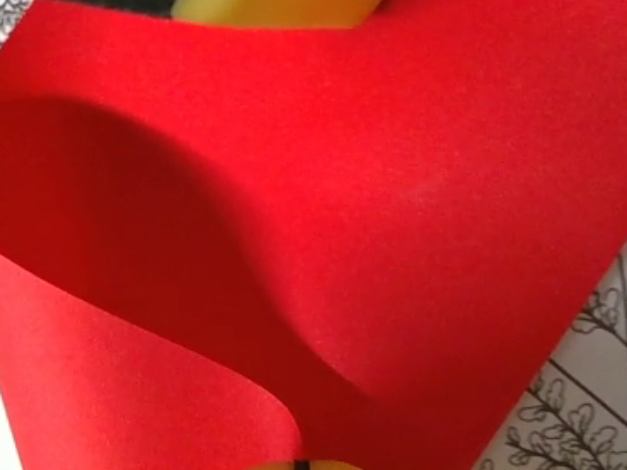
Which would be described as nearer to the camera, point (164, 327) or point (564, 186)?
point (564, 186)

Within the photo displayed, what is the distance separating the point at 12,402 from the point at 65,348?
0.063ft

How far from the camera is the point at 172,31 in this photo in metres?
0.108

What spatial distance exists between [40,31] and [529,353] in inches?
3.82

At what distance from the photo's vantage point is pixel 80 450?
11.4cm

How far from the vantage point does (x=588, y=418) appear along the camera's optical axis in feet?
0.298

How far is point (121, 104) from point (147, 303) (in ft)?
0.112

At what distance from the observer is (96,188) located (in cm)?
11.4

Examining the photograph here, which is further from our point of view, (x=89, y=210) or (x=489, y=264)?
(x=89, y=210)

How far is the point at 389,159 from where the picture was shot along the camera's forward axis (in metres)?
0.098

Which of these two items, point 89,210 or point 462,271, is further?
point 89,210

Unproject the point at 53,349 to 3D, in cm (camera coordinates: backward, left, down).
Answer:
(-11.4, 4.5, 2.0)

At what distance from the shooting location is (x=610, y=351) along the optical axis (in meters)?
0.089

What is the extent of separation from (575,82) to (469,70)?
0.014 m

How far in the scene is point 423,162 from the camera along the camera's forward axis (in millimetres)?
96

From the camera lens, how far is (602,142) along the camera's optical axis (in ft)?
0.288

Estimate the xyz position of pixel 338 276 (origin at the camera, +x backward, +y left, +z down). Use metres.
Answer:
(-0.101, -0.004, 0.006)

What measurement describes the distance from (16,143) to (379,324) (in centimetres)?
7.2

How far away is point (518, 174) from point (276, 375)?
4.8cm

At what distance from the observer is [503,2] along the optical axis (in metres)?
0.091

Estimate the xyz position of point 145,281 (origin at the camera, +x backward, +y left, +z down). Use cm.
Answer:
(-11.3, 2.9, 0.8)
